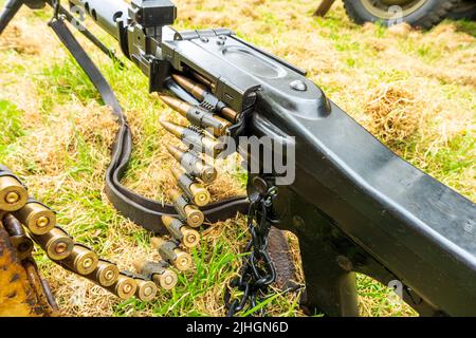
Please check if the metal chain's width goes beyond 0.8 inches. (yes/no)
Yes
